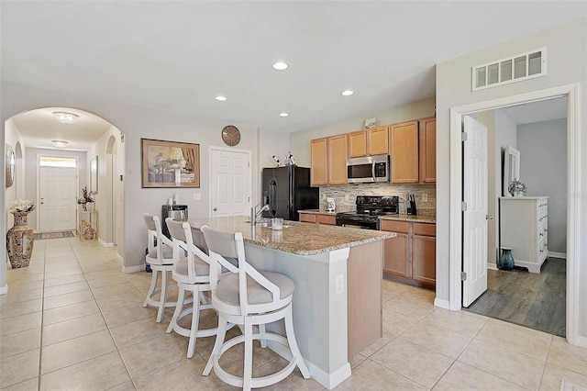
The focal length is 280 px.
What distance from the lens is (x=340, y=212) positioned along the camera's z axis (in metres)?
4.92

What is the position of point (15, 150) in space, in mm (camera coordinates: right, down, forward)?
(-5603, -895, 5672)

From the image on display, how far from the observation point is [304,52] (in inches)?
104

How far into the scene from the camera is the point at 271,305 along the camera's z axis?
5.41ft

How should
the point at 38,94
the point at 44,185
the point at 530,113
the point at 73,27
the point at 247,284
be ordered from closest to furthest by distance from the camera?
the point at 247,284 → the point at 73,27 → the point at 38,94 → the point at 530,113 → the point at 44,185

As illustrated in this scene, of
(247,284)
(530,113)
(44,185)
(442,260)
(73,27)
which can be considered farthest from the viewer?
(44,185)

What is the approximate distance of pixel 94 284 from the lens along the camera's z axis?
12.1 ft

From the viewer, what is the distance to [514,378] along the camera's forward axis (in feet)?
5.94

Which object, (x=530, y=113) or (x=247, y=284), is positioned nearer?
(x=247, y=284)

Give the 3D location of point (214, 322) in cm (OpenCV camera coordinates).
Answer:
(-73, 117, 260)

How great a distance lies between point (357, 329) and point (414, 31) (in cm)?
239

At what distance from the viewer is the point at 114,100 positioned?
3.99m

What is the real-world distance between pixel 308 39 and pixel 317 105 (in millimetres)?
1897

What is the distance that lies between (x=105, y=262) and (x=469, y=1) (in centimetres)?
583

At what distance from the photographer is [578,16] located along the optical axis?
2125 mm

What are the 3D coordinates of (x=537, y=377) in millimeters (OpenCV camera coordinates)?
(1576, 1174, 1817)

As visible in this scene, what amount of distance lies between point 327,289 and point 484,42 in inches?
100

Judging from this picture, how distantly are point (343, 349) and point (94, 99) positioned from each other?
4390 millimetres

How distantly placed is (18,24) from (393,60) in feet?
10.5

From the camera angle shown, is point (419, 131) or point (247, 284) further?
point (419, 131)

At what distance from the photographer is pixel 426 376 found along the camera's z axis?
1830 millimetres

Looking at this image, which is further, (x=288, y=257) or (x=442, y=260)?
(x=442, y=260)

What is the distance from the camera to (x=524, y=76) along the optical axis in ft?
7.85
